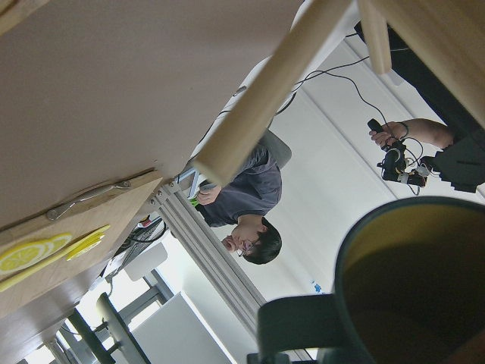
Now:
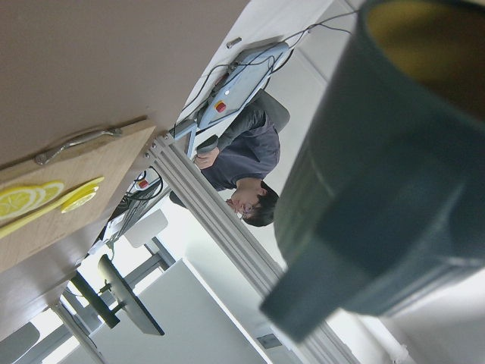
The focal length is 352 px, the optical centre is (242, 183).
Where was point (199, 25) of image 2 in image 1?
[209, 90]
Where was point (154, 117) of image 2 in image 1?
[162, 168]
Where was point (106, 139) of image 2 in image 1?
[115, 193]
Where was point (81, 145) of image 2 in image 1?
[91, 200]
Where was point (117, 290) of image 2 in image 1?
[114, 329]
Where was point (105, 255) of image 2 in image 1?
[104, 294]
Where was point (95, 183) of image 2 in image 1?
[101, 232]
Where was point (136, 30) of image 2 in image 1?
[151, 100]
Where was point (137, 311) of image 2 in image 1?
[133, 352]
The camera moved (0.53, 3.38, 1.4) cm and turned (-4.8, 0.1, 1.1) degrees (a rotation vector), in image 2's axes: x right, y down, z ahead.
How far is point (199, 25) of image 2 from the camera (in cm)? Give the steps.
Match in image 1: (209, 90)
Lens distortion: small
Corrected for the turn = (209, 90) rotated by (4.8, -0.1, -1.1) degrees = (205, 58)
Parallax in y = 58 - 25 = 33 px
Pixels from centre = 58 - 183 = -125 px
Depth = (focal length · move down - pixels from centre · move ahead) / parallax = (352 · 3.38 - (-125) · 1.4) / 33 = (1189.76 - (-175)) / 33 = 1364.76 / 33 = 41.4 cm
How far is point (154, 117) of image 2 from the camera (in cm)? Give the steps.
Match in image 1: (162, 168)
Lens distortion: small
Corrected for the turn = (162, 168) rotated by (4.8, -0.1, -1.1) degrees = (160, 140)
Parallax in y = 140 - 117 = 23 px
Pixels from centre = 140 - 183 = -43 px
Depth = (focal length · move down - pixels from centre · move ahead) / parallax = (352 · 3.38 - (-43) · 1.4) / 23 = (1189.76 - (-60.2)) / 23 = 1249.96 / 23 = 54.3 cm
